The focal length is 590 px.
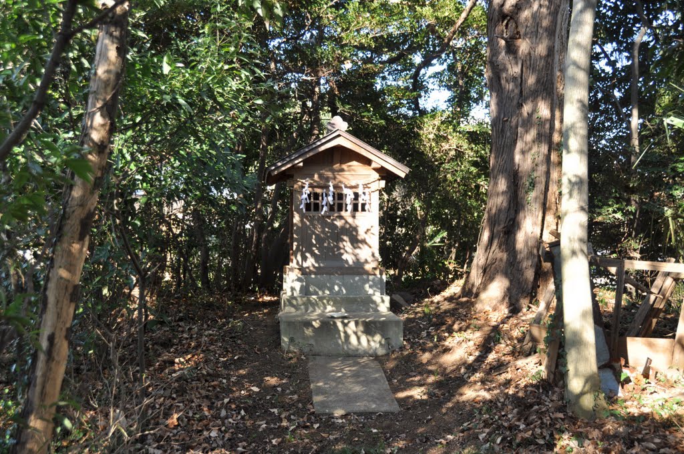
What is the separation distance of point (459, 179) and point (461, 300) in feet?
12.9

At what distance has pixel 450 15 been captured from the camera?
1430 centimetres

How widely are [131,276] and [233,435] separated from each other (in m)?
2.16

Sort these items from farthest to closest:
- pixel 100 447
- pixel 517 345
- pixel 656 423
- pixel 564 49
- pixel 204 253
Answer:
pixel 204 253, pixel 564 49, pixel 517 345, pixel 656 423, pixel 100 447

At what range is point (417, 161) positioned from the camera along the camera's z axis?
1474 centimetres

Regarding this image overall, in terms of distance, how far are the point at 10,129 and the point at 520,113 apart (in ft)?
31.1

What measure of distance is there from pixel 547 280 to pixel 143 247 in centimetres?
689

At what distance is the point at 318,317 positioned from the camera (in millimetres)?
9945

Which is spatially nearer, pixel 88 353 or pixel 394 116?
pixel 88 353

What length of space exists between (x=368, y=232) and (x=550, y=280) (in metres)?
3.34

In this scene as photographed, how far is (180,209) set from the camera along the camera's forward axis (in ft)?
36.9

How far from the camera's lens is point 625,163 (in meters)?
11.8

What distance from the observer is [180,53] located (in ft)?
29.8

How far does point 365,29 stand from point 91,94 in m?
11.0

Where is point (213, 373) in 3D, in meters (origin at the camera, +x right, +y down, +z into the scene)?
(-1.83, 2.09, 8.46)

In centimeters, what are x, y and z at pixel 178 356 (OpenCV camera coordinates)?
(-245, 194, 890)

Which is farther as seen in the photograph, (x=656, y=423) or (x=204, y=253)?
(x=204, y=253)

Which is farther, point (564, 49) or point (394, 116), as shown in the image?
point (394, 116)

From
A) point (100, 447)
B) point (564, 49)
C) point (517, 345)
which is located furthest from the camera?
point (564, 49)

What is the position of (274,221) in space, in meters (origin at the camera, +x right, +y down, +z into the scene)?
(-1.83, -0.14, 16.05)

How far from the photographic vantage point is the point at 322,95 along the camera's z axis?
14336 mm

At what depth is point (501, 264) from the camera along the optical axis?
10930 millimetres

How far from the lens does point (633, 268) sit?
21.9 feet
